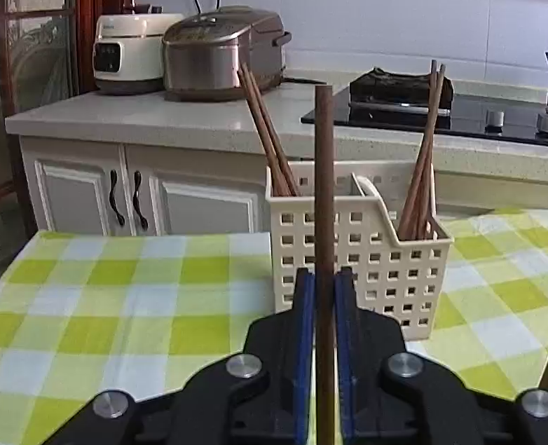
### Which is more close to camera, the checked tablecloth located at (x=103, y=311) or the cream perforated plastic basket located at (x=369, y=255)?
cream perforated plastic basket

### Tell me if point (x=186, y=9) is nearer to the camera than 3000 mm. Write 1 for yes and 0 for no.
1

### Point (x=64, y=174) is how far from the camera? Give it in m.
0.947

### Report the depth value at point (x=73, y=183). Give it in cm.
94.7

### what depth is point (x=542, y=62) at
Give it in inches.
38.2

